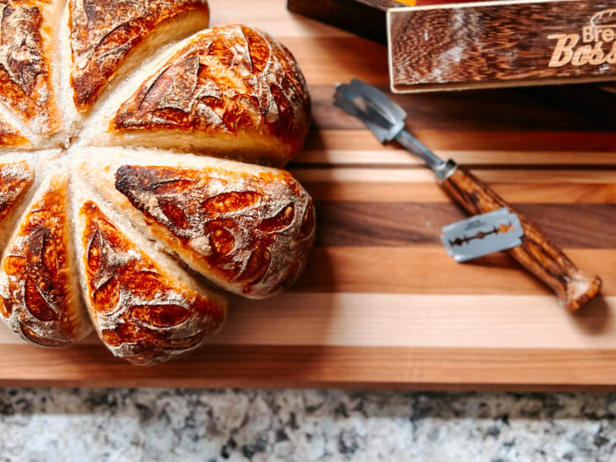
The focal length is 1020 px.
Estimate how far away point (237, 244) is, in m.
0.501
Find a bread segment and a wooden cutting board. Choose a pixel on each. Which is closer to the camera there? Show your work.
Bread segment: at (213, 213), depth ≈ 49.6 cm
Wooden cutting board: at (361, 217), depth ≈ 58.3 cm
Compare the depths: 49.6 < 58.3
Closer: bread segment
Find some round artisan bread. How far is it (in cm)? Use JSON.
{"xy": [108, 160], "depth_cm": 49.5}
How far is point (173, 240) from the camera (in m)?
0.499
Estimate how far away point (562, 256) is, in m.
0.570
